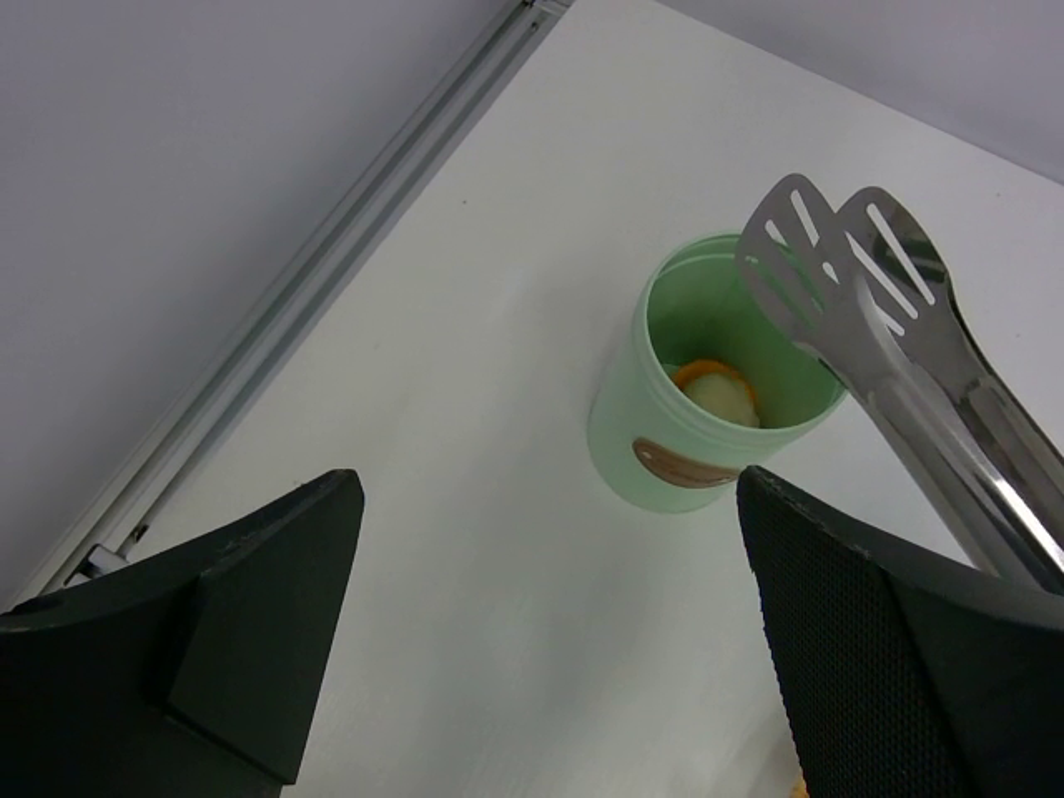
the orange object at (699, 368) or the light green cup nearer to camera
The light green cup sits closer.

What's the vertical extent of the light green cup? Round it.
I'd say 15 cm.

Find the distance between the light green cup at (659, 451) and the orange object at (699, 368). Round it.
It's about 9 cm.

